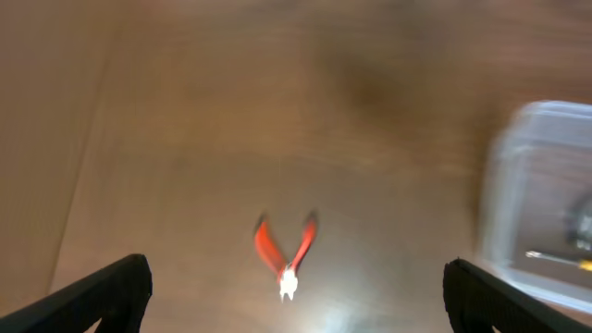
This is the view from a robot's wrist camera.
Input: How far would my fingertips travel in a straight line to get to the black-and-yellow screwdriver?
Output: roughly 41.0 cm
